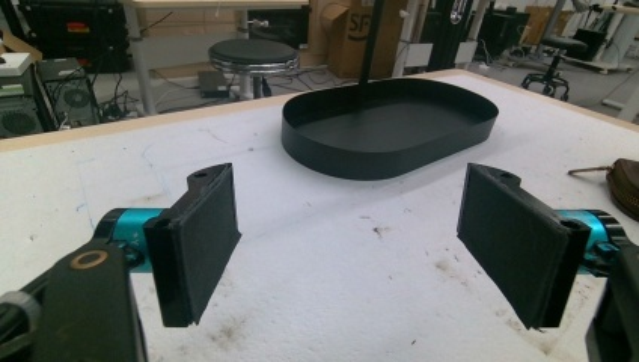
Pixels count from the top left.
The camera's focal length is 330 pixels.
Is the black oval tray at column 392, row 125 in excess of 20 centimetres from the lens?
=> yes
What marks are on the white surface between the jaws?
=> Dark smudges and specks
Need depth of the point at column 166, row 55 from the camera.
=> 183 centimetres
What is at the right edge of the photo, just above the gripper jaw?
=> It is part of a small brown, rounded item that looks like a pouch.
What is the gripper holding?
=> Nothing
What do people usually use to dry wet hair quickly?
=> A hair dryer
